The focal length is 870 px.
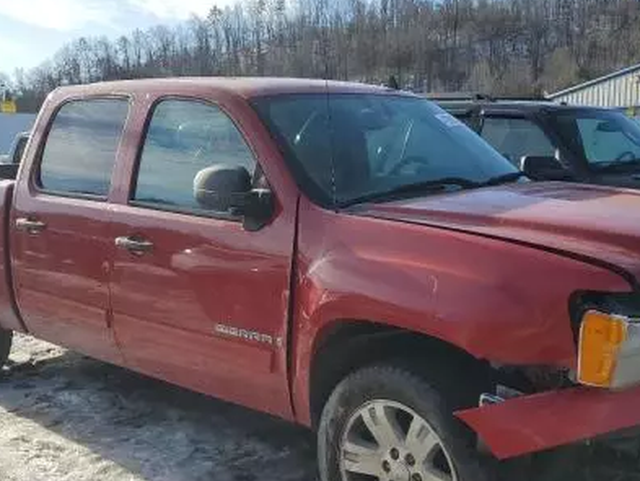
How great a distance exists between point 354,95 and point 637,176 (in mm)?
3216

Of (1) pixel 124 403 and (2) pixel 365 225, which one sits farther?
(1) pixel 124 403

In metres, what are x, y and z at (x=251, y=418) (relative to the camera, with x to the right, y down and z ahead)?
(-0.39, 1.02, 4.97)

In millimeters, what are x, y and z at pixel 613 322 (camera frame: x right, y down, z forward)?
(907, 251, 2635)

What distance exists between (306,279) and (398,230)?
0.46 meters

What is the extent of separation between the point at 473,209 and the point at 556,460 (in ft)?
3.30

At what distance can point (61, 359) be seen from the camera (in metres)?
6.35

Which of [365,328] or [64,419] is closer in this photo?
[365,328]

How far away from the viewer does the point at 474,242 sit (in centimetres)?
299

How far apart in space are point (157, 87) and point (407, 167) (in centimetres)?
137

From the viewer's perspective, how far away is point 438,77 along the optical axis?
94.0ft

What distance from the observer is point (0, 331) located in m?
5.76

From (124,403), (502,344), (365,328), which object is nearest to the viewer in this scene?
(502,344)

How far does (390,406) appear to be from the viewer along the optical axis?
3204 millimetres

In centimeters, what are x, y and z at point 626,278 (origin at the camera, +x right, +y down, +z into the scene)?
(98, 12, 273)

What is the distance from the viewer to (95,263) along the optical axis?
14.7ft

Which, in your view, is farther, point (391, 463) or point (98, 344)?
point (98, 344)

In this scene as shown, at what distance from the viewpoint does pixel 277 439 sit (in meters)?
4.63

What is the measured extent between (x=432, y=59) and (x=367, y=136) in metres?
14.1

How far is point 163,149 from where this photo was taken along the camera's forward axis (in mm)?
4327

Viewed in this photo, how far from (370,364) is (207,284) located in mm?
930

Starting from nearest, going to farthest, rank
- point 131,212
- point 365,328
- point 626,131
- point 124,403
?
point 365,328 → point 131,212 → point 124,403 → point 626,131

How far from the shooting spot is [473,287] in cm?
288
